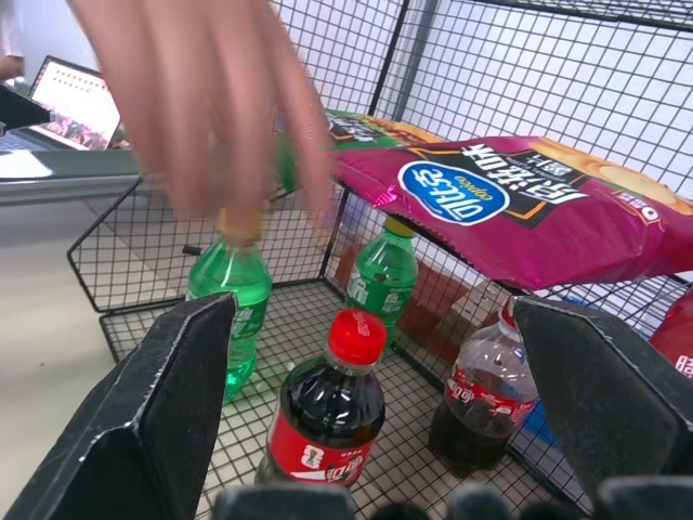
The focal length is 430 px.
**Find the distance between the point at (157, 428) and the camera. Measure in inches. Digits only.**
2.4

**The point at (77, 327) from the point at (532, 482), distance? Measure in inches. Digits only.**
16.9

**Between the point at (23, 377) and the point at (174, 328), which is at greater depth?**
point at (23, 377)

